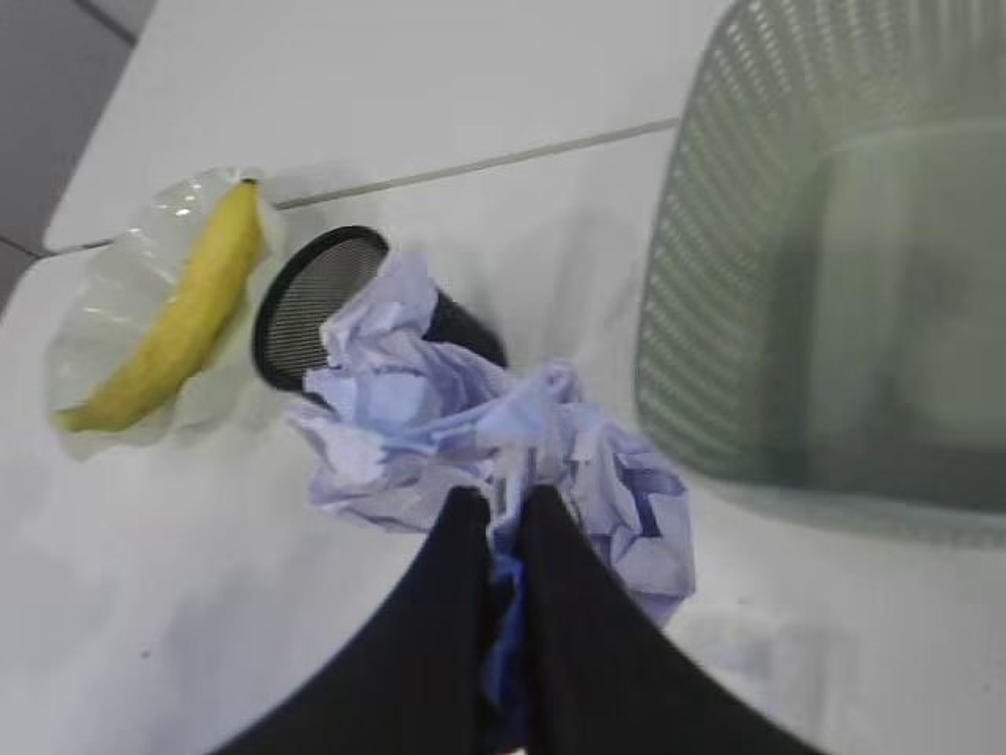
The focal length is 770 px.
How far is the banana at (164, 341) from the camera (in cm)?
49.9
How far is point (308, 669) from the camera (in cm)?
39.6
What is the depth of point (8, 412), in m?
0.689
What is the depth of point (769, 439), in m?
0.312
